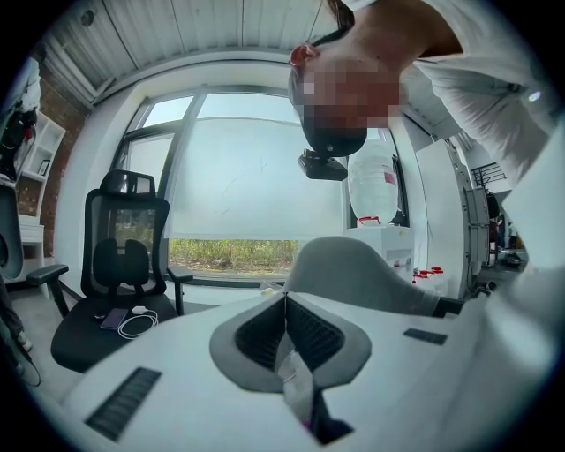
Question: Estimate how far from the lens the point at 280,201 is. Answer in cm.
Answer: 113.9 centimetres

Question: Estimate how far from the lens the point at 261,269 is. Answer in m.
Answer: 1.110 metres

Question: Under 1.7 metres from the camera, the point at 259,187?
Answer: Yes

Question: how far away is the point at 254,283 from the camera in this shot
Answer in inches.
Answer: 40.2 inches

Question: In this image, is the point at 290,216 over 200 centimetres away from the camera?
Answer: No

